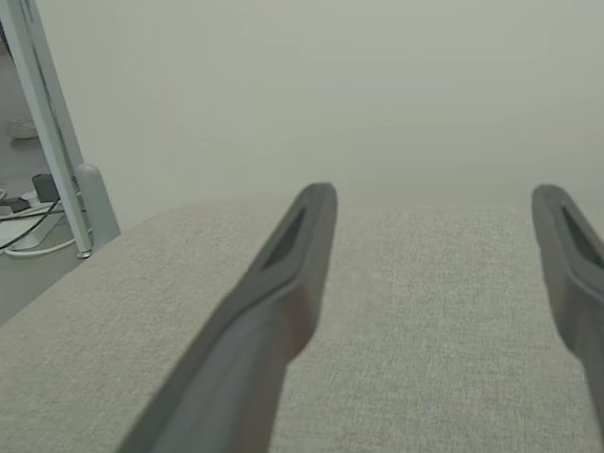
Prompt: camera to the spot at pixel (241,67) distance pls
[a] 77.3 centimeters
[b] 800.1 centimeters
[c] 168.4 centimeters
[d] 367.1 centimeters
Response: [a]

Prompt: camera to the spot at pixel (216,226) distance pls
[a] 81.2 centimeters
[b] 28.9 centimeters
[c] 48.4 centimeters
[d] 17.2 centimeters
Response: [c]

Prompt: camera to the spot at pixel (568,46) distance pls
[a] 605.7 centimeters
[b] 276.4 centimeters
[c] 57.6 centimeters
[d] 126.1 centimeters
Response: [c]

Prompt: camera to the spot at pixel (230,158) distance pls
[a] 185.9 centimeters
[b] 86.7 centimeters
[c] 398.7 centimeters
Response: [b]

